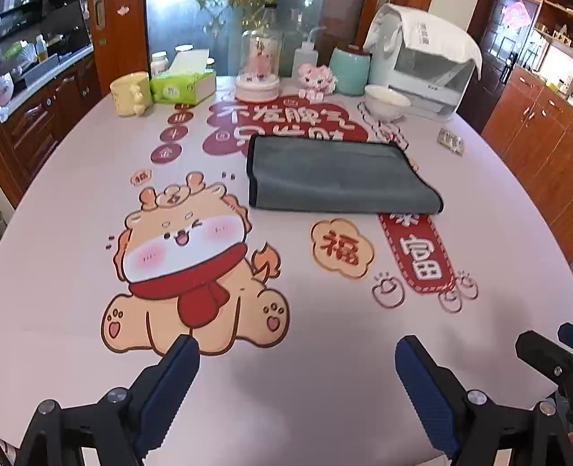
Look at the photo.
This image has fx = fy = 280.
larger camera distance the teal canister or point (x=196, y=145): the teal canister
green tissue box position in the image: (x=183, y=87)
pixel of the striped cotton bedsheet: striped cotton bedsheet not found
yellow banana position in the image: not in this picture
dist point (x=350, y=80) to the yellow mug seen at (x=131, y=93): 53.5 cm
